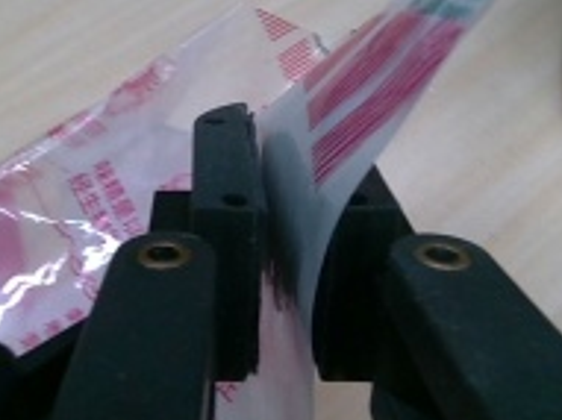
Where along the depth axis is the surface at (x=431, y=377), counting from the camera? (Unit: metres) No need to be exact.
0.07 metres.
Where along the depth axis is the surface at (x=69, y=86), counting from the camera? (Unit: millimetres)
Roughly 236 millimetres from the viewpoint.
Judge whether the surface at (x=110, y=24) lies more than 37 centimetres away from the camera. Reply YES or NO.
NO
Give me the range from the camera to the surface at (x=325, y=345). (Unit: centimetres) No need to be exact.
I'd say 9 centimetres.
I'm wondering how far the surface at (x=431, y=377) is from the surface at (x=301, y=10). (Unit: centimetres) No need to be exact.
Estimated: 22 centimetres.
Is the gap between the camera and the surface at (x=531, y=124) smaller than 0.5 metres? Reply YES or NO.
YES
